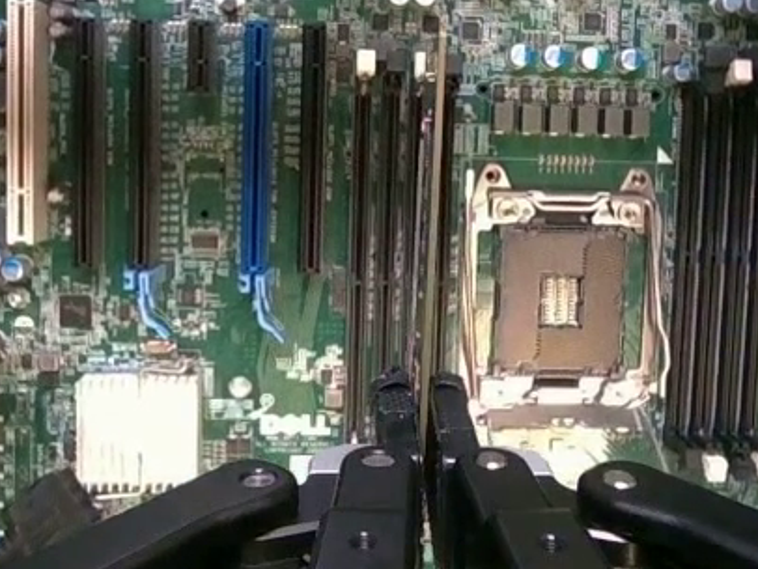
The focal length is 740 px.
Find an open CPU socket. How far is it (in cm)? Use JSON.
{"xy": [557, 299], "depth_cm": 27.9}
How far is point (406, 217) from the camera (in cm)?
27.3
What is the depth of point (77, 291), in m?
0.27
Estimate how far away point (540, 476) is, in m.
0.11
